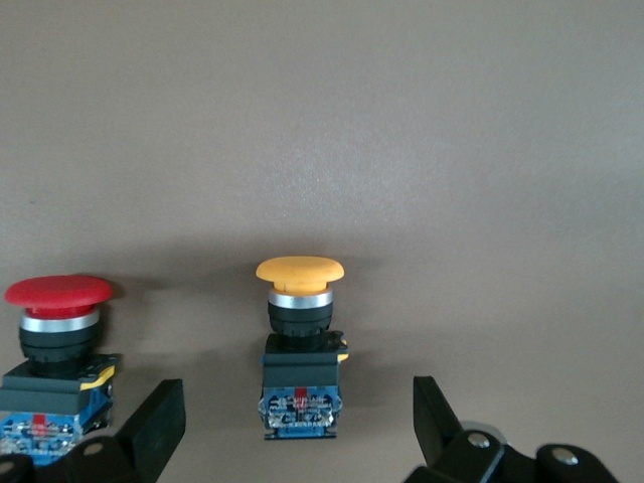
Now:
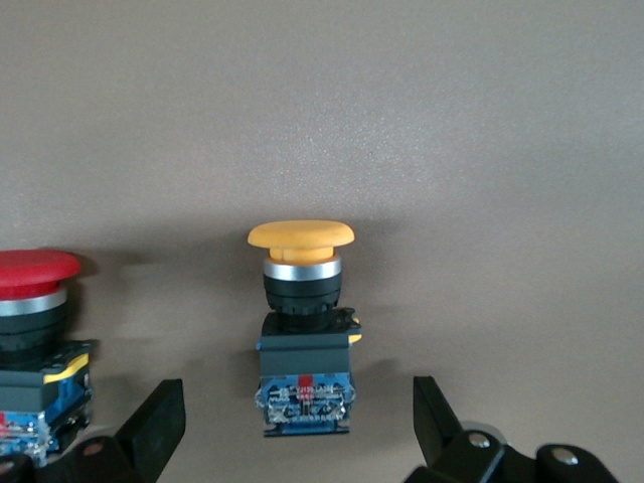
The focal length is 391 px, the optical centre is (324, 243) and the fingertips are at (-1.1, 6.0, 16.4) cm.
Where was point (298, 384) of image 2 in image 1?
[294, 395]
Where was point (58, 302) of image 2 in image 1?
[93, 321]
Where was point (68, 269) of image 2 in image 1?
[102, 294]
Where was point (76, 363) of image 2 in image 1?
[106, 374]
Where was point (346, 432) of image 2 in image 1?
[334, 436]
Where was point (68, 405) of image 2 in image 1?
[96, 410]
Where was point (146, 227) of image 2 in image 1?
[167, 258]
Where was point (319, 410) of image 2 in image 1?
[311, 417]
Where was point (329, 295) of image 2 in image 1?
[322, 321]
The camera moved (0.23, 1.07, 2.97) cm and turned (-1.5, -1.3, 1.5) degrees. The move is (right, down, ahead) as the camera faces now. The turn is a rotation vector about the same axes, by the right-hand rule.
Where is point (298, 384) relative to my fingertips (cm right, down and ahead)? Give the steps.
In image 1: (294, 395)
Lens distortion: small
Without the rotation = (294, 395) rotated by (1.5, 1.3, -1.5) degrees = (307, 384)
Disparity in x = 307 - 298 = 9 px, too small to triangulate
Depth by eye ~ 14.3 cm
Right of the camera = (x - centre x) * depth / focal length = (298 - 324) * 14.3 / 391 = -1.0 cm
Down from the camera = (y - centre y) * depth / focal length = (384 - 243) * 14.3 / 391 = 5.2 cm
From the fingertips = (right, down, depth) - fingertips = (-1.0, 5.2, 14.3) - (-1.1, 6.0, 16.4) = (0.1, -0.8, -2.1) cm
Would closing now pinch that exact spot? maybe
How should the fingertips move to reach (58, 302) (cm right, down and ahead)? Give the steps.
In image 1: (93, 321)
Lens distortion: small
Without the rotation = (93, 321) rotated by (1.5, 1.3, -1.5) degrees = (108, 315)
Disparity in x = 108 - 58 = 50 px
Pixels from centre = 108 - 324 = -216 px
Depth = (focal length * move right - pixels from centre * move ahead) / disparity = (391 * 0.23 - (-216) * 2.97) / 50 = (89.93 - (-641.52)) / 50 = 731.45 / 50 = 14.6 cm
Right of the camera = (x - centre x) * depth / focal length = (58 - 324) * 14.6 / 391 = -9.9 cm
Down from the camera = (y - centre y) * depth / focal length = (302 - 243) * 14.6 / 391 = 2.2 cm
From the fingertips = (right, down, depth) - fingertips = (-9.9, 2.2, 14.6) - (-1.1, 6.0, 16.4) = (-8.8, -3.8, -1.8) cm
Would closing now pinch that exact spot? no
